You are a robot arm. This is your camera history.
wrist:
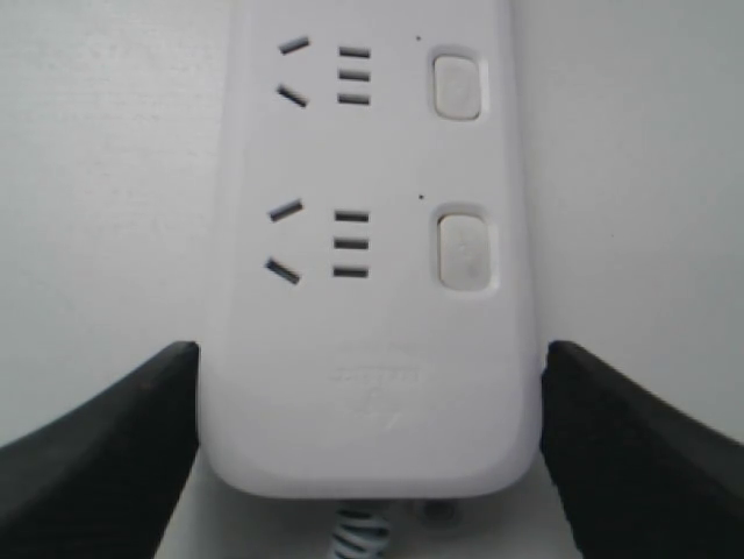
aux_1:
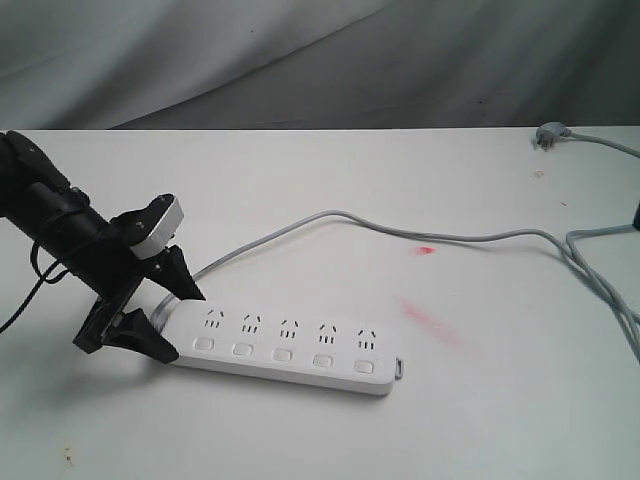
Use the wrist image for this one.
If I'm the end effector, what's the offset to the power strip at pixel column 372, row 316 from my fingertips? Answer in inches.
left 0.0 in, up 0.8 in, forward 0.0 in

